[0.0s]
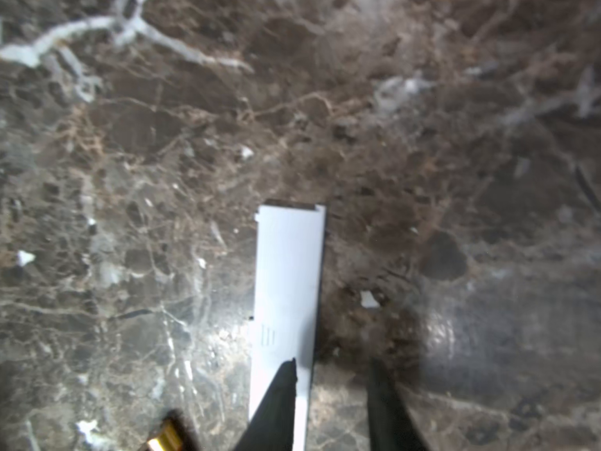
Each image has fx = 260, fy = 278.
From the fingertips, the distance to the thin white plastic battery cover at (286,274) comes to 4 cm.
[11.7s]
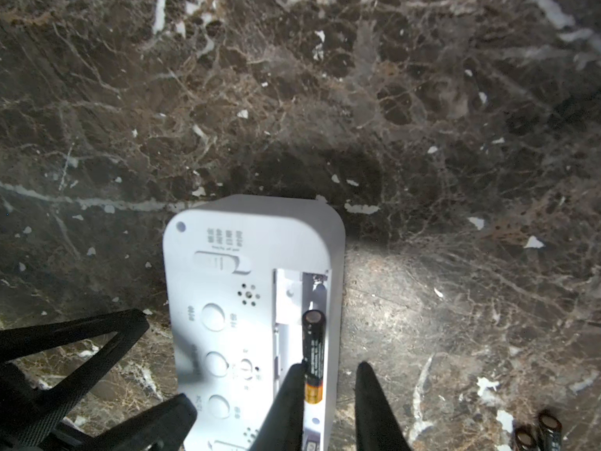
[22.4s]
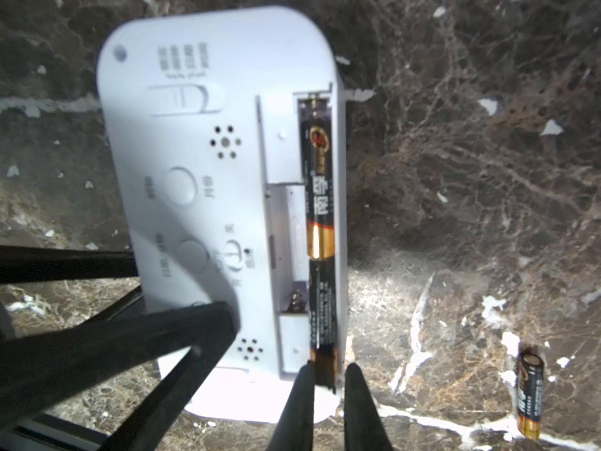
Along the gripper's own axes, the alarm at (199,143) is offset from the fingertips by 4 cm left, 7 cm up and 2 cm forward.
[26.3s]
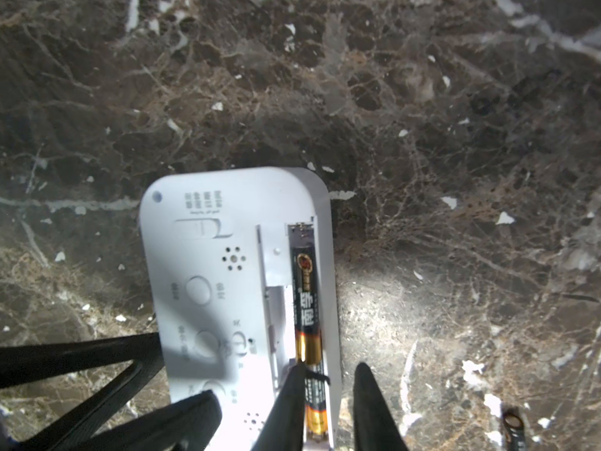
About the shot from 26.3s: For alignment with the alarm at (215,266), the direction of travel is left.
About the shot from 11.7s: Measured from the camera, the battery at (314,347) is 11 cm away.
